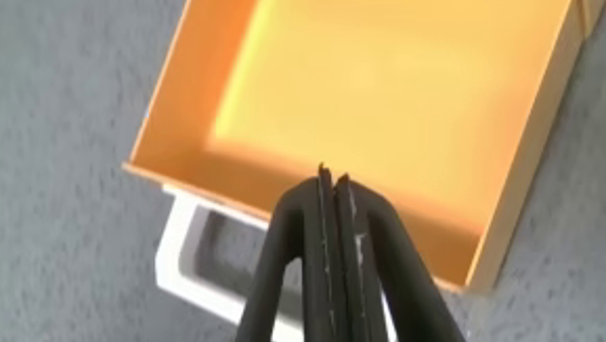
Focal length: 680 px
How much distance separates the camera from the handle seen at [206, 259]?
16.2 inches
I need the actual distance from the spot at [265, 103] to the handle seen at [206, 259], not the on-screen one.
3.9 inches
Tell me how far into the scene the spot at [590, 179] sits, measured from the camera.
13.0 inches
